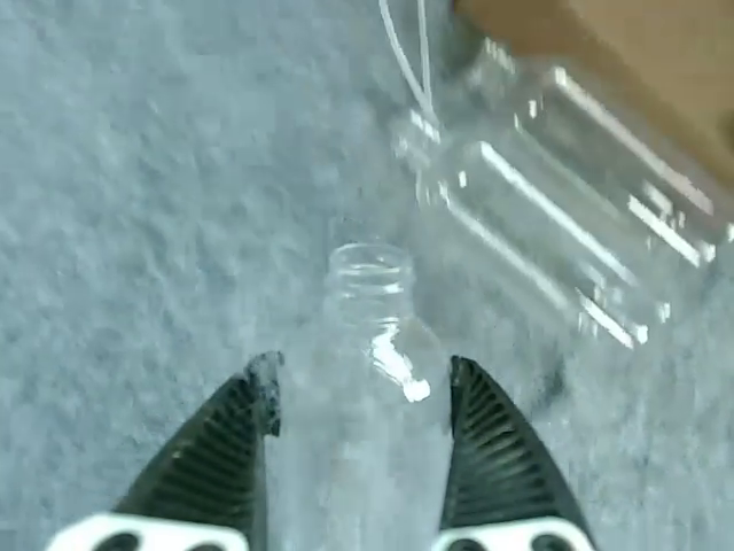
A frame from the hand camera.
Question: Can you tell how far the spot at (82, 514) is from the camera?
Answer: 16.9 centimetres

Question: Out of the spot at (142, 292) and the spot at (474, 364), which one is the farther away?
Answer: the spot at (142, 292)

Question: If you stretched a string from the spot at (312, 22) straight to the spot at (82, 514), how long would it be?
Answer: 20.0 centimetres

